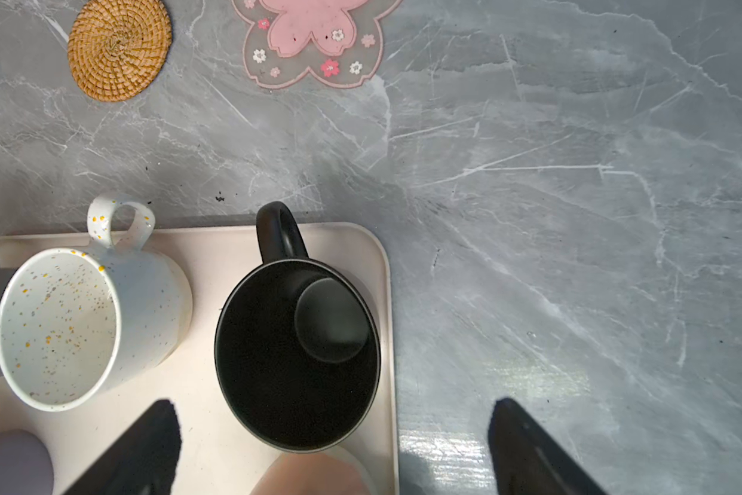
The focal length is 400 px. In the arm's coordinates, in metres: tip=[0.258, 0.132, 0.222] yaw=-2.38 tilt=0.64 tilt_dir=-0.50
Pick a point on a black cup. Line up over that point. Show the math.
Black cup: pixel (297, 358)
Spot straight below the gripper: (377, 331)
Offset right in the picture ≈ -0.065 m
Offset up in the picture ≈ -0.033 m
Picture right, in the arm's axes = (cos(yaw), sin(yaw)) = (cos(-2.38), sin(-2.38)) = (-0.724, -0.690)
Picture up, in the arm's axes = (-sin(yaw), cos(yaw)) = (0.690, -0.724)
Move = offset right × picture right + offset up × picture up = -0.065 × (-0.724, -0.690) + (-0.033) × (0.690, -0.724) = (0.024, 0.069) m
New position = tip + move = (0.258, 0.132) + (0.024, 0.069) = (0.282, 0.201) m
Length of the move = √(0.024² + 0.069²) = 0.073 m
Already lined up (within 0.02 m)? 0.073 ≥ 0.02, so no
